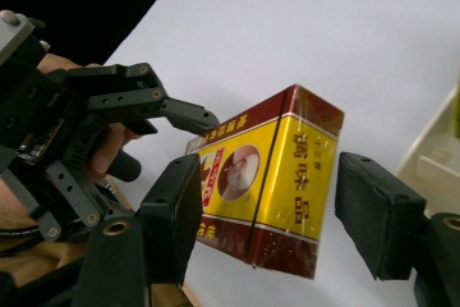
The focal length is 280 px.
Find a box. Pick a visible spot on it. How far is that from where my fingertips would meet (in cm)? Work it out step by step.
Where the fingertips would meet: at (268, 169), depth ≈ 11.2 cm
Box: at (267, 150), depth ≈ 10.0 cm
Ahead = object depth - fingertip depth = 10.0 - 11.2 = -1.2 cm
Right of the fingertips ≈ -0.1 cm
Down from the fingertips ≈ -0.8 cm
Straight-line distance = √(ahead² + right² + down²) = √((-1.2)² + (-0.1)² + (-0.8)²) = 1.4 cm
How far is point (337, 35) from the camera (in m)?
0.30
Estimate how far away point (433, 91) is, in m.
0.23
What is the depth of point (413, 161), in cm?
17.5
